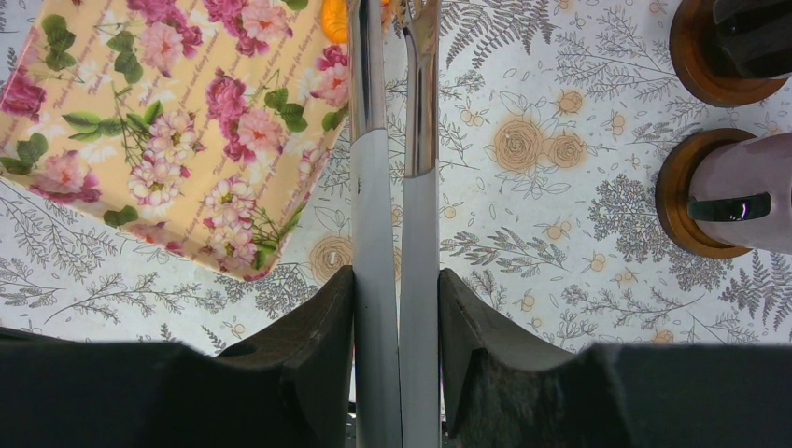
[request] quick check: the small orange toy cake to the left of gripper? (Y/N)
[reply] Y
[request] In the picture, would the small orange toy cake be moved right or left to get to the floral rectangular tray at [187, 122]?
[reply] left
[request] Toward the floral rectangular tray at [187, 122], does the small orange toy cake need to move up or down in the image?
[reply] down
